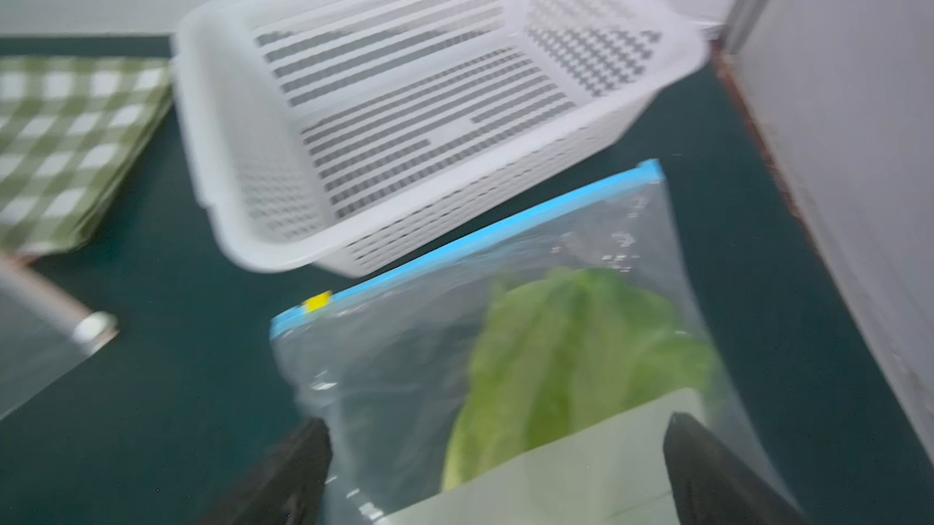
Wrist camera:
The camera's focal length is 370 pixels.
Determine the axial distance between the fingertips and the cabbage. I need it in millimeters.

74

